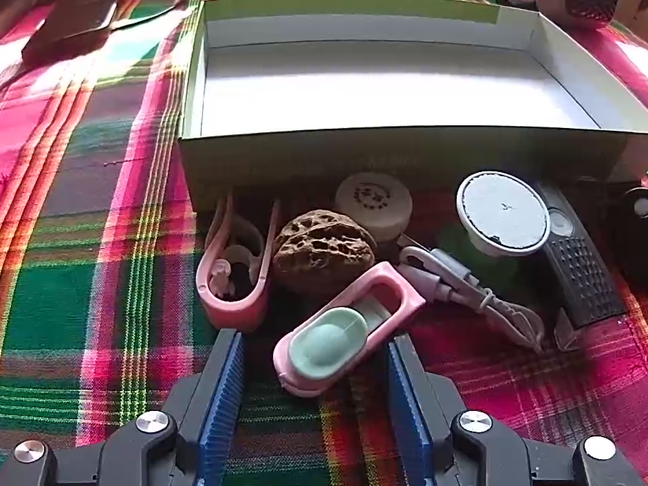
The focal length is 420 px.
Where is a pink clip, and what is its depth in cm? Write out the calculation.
Pixel: (380, 301)
Endpoints: (324, 306), (364, 357)
Size in pixels = sqrt((364 - 324)**2 + (357 - 306)**2) = 65 px
Real size ~ 1.7 cm
Depth = focal length * real size / size in pixels = 420 * 1.7 / 65 = 11.0 cm
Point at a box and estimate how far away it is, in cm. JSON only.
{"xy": [331, 87], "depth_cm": 22.1}
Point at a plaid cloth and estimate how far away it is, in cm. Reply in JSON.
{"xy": [17, 294], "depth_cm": 13.4}
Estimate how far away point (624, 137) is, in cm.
16.0
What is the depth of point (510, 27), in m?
0.260
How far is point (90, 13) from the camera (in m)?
0.282
